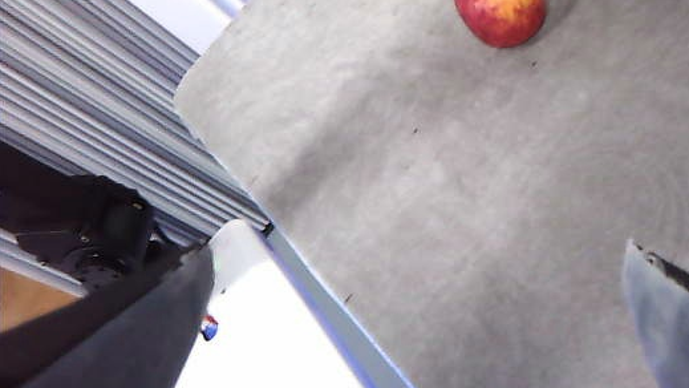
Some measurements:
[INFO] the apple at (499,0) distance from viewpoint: 0.479 metres
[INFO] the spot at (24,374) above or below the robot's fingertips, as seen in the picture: below
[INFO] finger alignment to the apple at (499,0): 0.055 metres to the right, then 0.004 metres up
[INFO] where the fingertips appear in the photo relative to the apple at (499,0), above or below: below
